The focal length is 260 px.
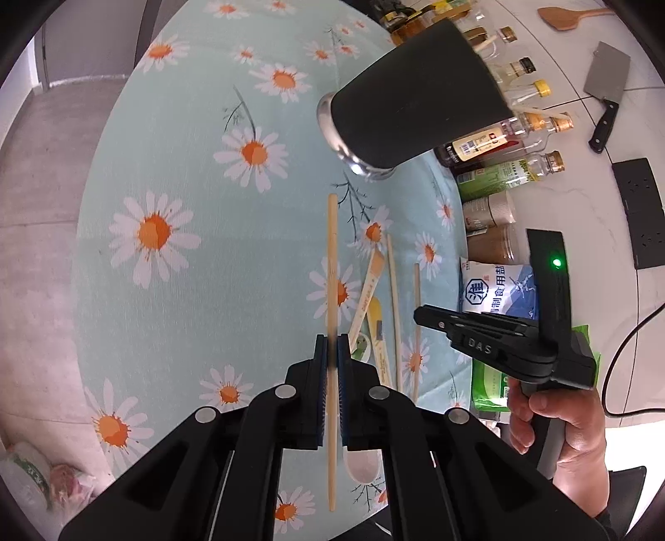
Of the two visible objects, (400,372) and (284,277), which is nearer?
(284,277)

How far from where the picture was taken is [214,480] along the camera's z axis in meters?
0.050

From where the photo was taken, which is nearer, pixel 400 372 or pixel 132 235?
pixel 132 235

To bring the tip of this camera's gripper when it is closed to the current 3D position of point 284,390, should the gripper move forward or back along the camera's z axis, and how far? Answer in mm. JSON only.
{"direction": "back", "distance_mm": 53}

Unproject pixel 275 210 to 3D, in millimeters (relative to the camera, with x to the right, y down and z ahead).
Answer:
(-44, -52, 187)

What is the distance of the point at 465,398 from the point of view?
0.349m

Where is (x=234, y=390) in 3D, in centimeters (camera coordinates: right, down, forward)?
(-6.7, 7.5, 15.2)

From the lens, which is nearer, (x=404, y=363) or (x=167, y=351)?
(x=167, y=351)

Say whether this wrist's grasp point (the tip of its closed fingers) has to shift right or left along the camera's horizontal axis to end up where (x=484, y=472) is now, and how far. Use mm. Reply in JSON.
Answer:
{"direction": "right", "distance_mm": 37}

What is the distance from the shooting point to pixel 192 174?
149 mm

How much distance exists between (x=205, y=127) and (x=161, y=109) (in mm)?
44

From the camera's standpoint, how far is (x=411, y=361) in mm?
266

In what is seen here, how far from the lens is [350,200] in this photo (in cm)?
23.6

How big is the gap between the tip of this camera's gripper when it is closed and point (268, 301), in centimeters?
6.8

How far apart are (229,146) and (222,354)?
0.152 metres

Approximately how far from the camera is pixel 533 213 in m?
0.332

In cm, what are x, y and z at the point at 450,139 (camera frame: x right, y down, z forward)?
(10.9, -13.0, 19.7)

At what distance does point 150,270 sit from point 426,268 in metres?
0.284

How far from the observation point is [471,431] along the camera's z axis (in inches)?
2.17

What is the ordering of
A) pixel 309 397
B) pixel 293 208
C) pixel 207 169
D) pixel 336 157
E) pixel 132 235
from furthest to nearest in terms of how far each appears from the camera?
pixel 336 157
pixel 293 208
pixel 207 169
pixel 132 235
pixel 309 397

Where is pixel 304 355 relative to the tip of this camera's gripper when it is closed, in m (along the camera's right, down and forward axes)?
(-0.023, 0.023, 0.058)

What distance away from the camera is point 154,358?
0.406 ft

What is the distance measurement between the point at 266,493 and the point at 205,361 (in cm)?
12.3

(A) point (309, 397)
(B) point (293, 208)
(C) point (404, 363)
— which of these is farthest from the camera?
(C) point (404, 363)

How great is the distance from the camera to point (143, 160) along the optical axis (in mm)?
125

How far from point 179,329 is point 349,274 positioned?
14.5 cm

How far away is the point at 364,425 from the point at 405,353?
0.679 feet
